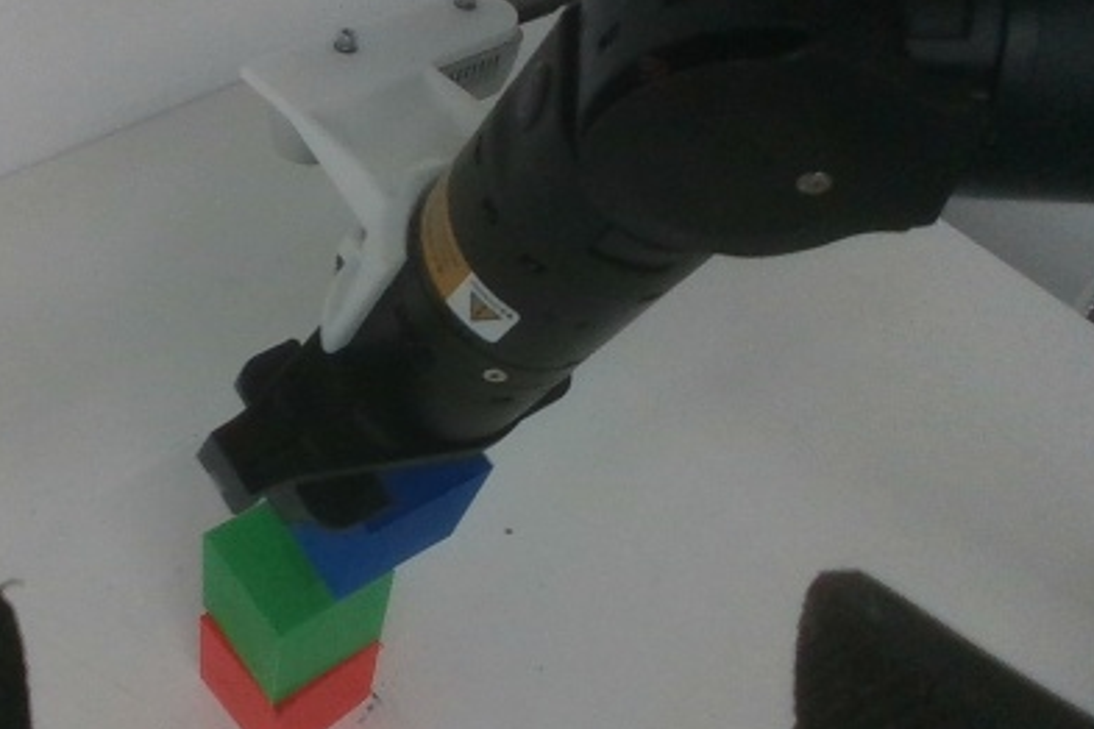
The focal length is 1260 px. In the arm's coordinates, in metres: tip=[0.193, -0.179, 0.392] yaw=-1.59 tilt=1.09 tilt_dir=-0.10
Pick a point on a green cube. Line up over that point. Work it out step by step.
Green cube: pixel (293, 630)
Spot straight below the gripper: below the image
Error right in the image ≈ 0.007 m
Error up in the image ≈ 0.154 m
Image right, in the arm's axes = (cos(yaw), sin(yaw)) = (cos(-1.59), sin(-1.59)) = (-0.019, -1.000)
Image up, in the arm's axes = (-sin(yaw), cos(yaw)) = (1.000, -0.019)
Move = error right * image right + error up * image up = 0.007 * (-0.019, -1.000) + 0.154 * (1.000, -0.019) = (0.154, -0.010) m
Goal = tip + move = (0.193, -0.179) + (0.154, -0.010) = (0.347, -0.189) m
Distance to move = sqrt(0.154^2 + (-0.010)^2) = 0.154 m
Lined up to begin with (within 0.02 m)? 0.154 >= 0.02, so no
